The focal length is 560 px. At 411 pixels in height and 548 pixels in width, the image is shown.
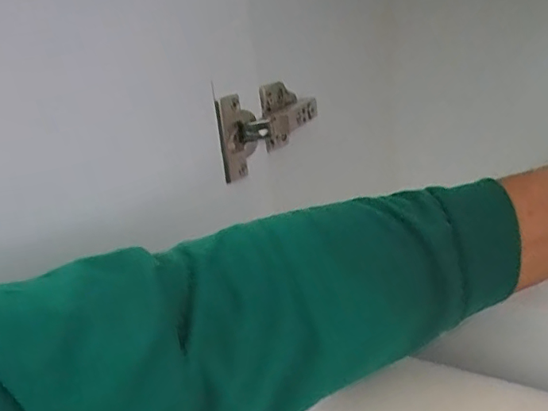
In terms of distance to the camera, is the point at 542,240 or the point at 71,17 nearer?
the point at 71,17

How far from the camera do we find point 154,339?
0.247 metres

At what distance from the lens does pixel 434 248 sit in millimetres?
291

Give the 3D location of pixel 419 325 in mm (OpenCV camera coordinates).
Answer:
(76, 63, 293)

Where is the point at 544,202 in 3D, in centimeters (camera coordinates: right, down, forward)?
(14.9, -0.2, 30.7)

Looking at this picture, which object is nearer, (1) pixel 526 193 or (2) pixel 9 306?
(2) pixel 9 306

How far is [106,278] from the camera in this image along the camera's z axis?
257mm

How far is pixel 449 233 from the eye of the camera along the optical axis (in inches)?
11.50

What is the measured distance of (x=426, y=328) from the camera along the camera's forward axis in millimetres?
297

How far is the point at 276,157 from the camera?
1.670 ft

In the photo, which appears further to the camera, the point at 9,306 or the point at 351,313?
the point at 351,313

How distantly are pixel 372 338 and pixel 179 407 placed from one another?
0.103m

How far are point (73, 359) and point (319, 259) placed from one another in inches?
5.12

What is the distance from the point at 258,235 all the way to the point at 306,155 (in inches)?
11.06

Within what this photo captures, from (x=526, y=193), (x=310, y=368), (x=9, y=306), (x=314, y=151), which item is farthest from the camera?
(x=314, y=151)

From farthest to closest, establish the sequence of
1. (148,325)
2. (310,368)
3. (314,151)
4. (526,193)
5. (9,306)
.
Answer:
(314,151) > (526,193) > (310,368) > (148,325) > (9,306)

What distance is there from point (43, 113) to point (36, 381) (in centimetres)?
20.2

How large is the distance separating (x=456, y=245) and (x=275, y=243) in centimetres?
9.4

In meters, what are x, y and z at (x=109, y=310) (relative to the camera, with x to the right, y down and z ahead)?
(-0.072, 0.046, 0.244)

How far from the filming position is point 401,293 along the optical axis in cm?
28.6

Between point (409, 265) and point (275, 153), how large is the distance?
24.1 centimetres

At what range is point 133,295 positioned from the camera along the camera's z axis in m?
0.254

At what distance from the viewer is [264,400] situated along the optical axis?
28.0cm
